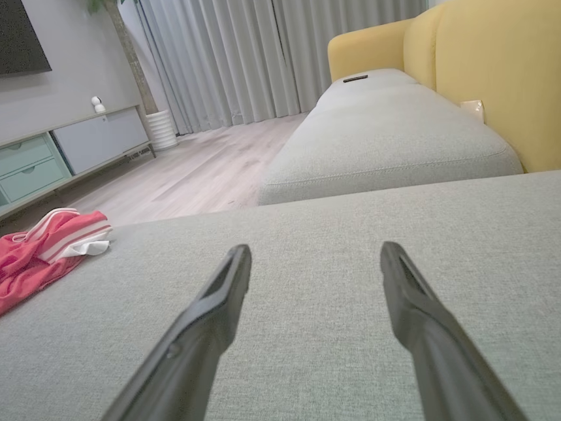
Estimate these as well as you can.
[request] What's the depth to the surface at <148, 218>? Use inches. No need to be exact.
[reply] The depth is 67 inches.
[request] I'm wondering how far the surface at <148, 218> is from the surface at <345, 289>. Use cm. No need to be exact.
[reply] Close to 162 centimetres.
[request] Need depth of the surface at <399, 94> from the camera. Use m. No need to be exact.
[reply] Around 1.22 metres.
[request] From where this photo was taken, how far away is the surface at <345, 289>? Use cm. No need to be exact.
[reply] 26 centimetres.
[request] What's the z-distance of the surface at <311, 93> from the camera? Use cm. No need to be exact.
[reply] About 372 centimetres from the camera.
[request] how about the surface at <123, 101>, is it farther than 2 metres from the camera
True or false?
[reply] true
